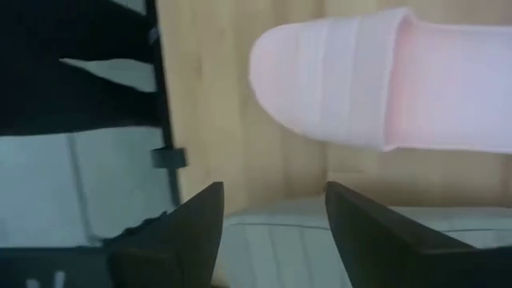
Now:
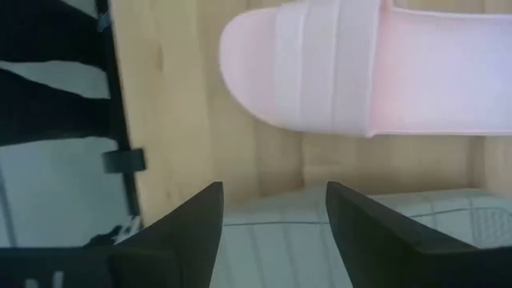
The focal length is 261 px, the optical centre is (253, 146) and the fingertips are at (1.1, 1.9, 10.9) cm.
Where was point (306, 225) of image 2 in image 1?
[320, 229]
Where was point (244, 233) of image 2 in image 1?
[264, 232]
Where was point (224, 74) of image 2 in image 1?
[253, 85]
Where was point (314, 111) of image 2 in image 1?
[331, 123]
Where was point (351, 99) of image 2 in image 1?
[366, 115]
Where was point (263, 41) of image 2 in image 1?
[289, 55]
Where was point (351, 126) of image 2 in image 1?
[367, 139]
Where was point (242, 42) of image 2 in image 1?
[270, 56]
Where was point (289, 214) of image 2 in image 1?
[306, 217]
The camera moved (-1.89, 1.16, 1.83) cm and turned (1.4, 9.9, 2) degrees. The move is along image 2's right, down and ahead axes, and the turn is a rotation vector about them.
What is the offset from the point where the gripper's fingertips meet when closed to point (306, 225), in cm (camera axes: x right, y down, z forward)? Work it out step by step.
In image 1: (320, 229)
Lens distortion: small
Corrected for the turn = (320, 229) rotated by (-1.4, -9.9, -2) degrees = (277, 232)
Shift in x = 277 - 306 = -29 px
Pixels from centre = 277 - 253 = 24 px
Depth = (focal length * move right - pixels from centre * move ahead) / shift = (261 * (-1.89) - 24 * 1.83) / (-29) = (-493.29 - 43.92) / (-29) = -537.21 / (-29) = 18.5 cm
Right of the camera = (x - centre x) * depth / focal length = (306 - 253) * 18.5 / 261 = 3.8 cm
Down from the camera = (y - centre y) * depth / focal length = (225 - 146) * 18.5 / 261 = 5.6 cm
From the fingertips = (right, down, depth) - fingertips = (3.8, 5.6, 18.5) - (1.1, 1.9, 10.9) = (2.7, 3.7, 7.6) cm
Between the fingers? no
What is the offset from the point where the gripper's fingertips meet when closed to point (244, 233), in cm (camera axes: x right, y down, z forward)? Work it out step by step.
In image 1: (264, 232)
Lens distortion: small
Corrected for the turn = (264, 232) rotated by (-1.4, -9.9, -2) degrees = (222, 240)
Shift in x = 222 - 244 = -22 px
Pixels from centre = 222 - 253 = -31 px
Depth = (focal length * move right - pixels from centre * move ahead) / shift = (261 * (-1.89) - (-31) * 1.83) / (-22) = (-493.29 - (-56.73)) / (-22) = -436.56 / (-22) = 19.8 cm
Right of the camera = (x - centre x) * depth / focal length = (244 - 253) * 19.8 / 261 = -0.7 cm
Down from the camera = (y - centre y) * depth / focal length = (233 - 146) * 19.8 / 261 = 6.6 cm
From the fingertips = (right, down, depth) - fingertips = (-0.7, 6.6, 19.8) - (1.1, 1.9, 10.9) = (-1.8, 4.7, 8.9) cm
Between the fingers? no
